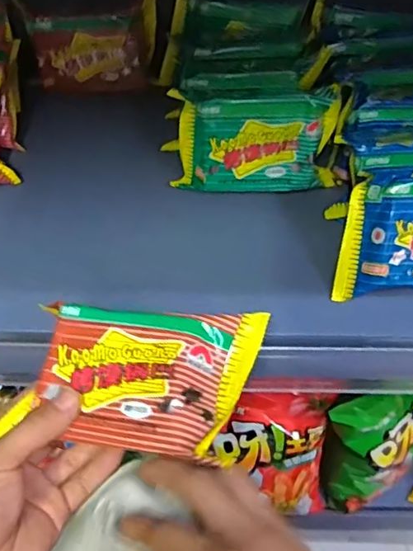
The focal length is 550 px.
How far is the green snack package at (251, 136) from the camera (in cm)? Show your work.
Edge pixels: (165, 144), (326, 144)
Real size: about 14.6 cm
Size in the image = 326 - 165 = 161 px
Depth = focal length * real size / size in the image = 550 * 14.6 / 161 = 49.9 cm
